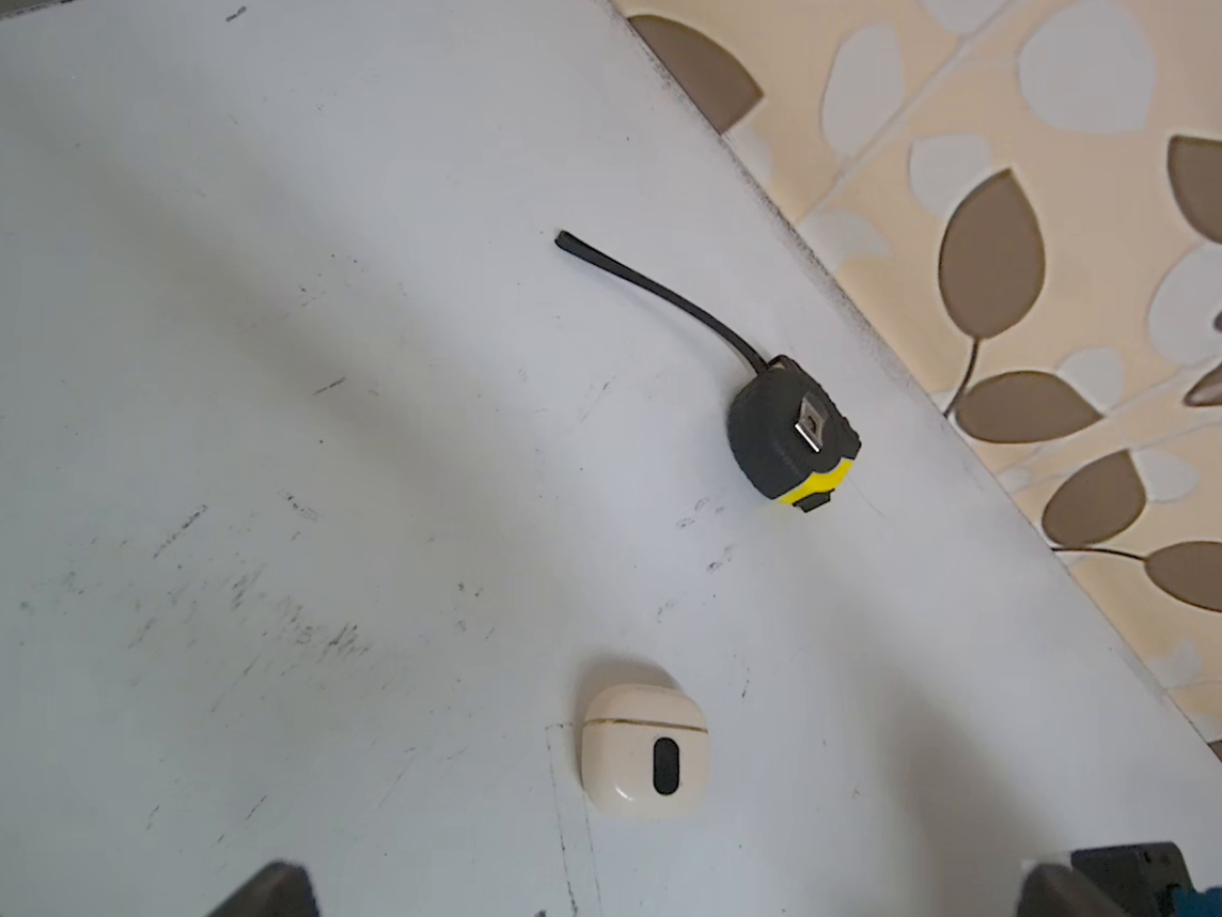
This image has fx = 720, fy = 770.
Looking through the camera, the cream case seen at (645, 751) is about 0.262 m away.
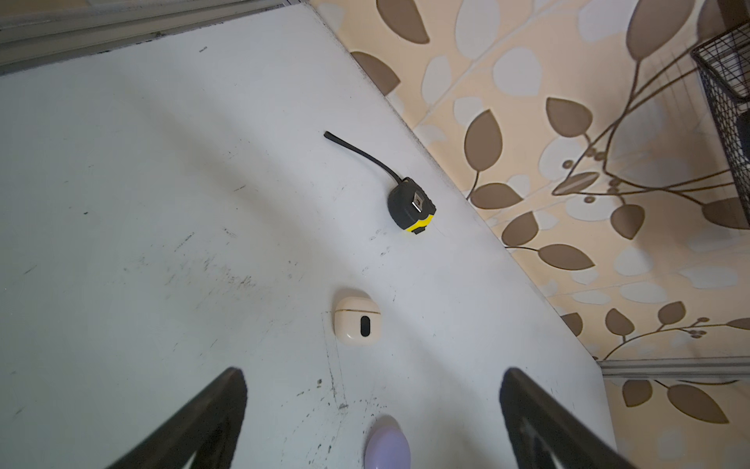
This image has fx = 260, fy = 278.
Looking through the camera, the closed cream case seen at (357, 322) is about 0.266 m away.
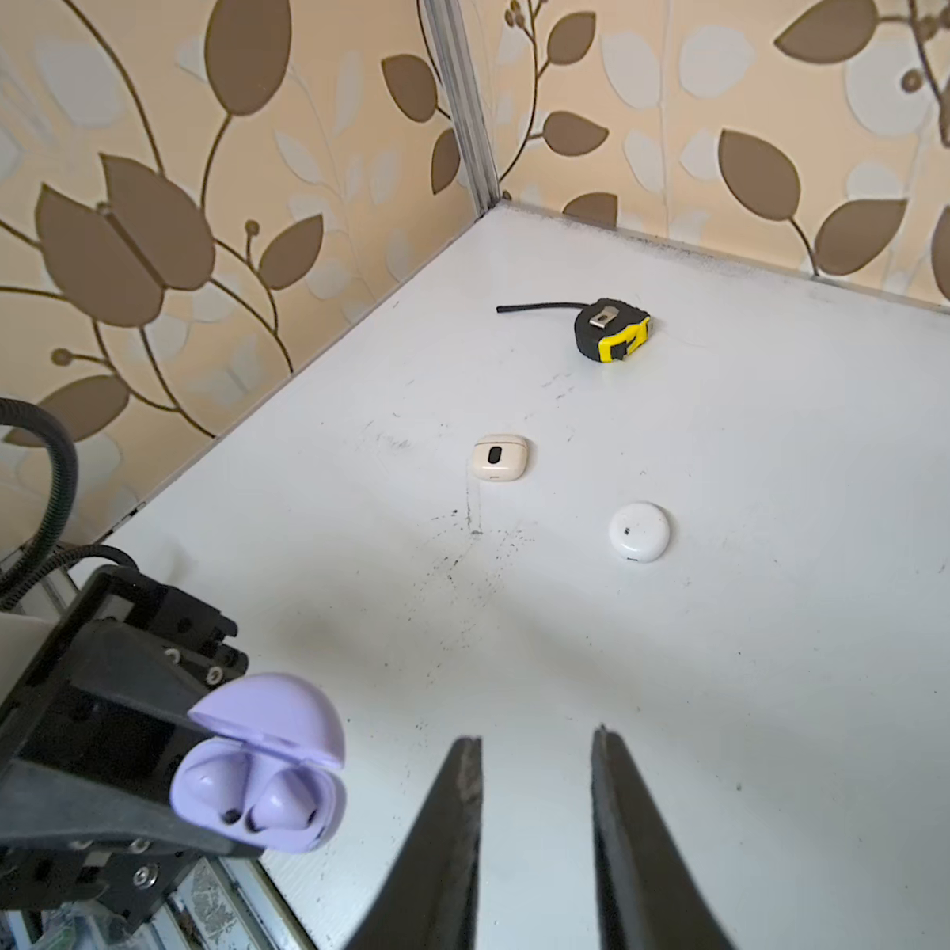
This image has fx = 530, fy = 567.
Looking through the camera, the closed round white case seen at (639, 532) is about 0.436 m away.
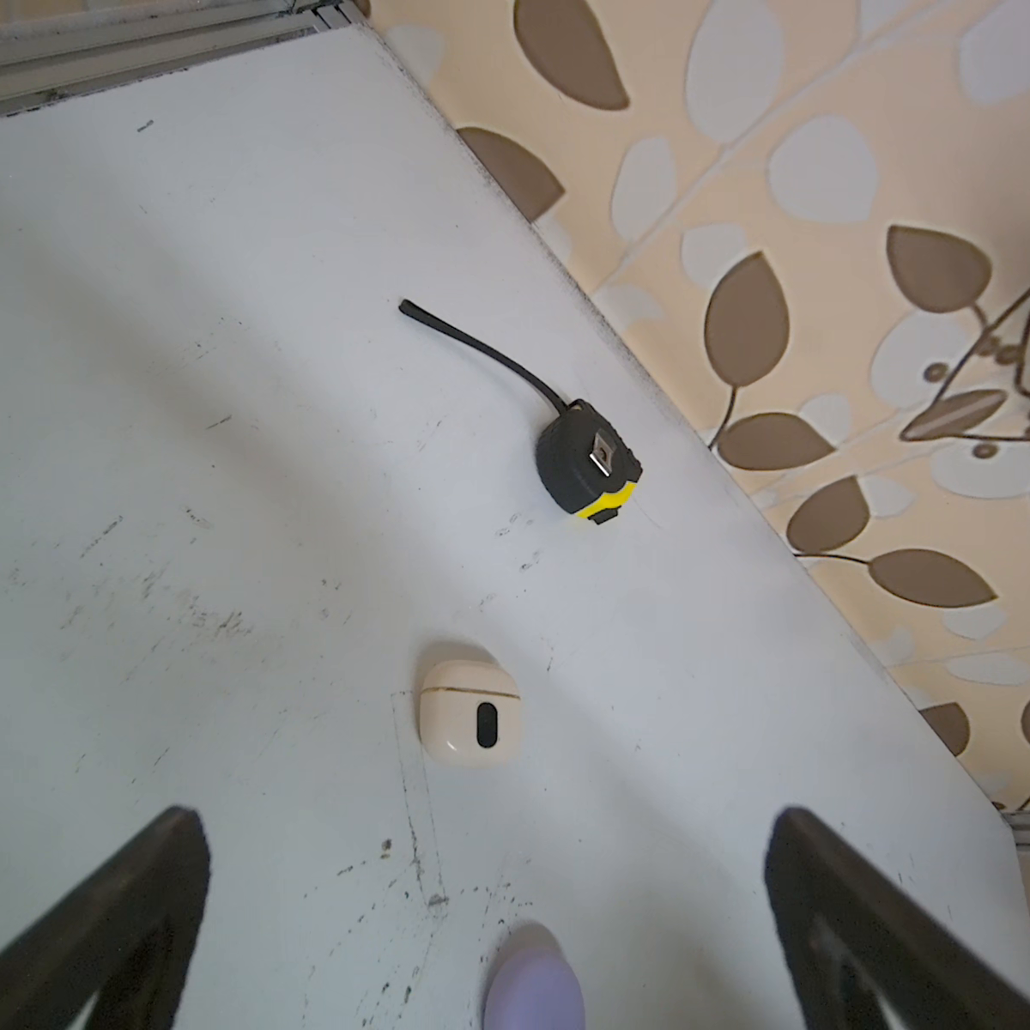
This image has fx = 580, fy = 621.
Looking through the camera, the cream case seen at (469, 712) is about 0.267 m away.
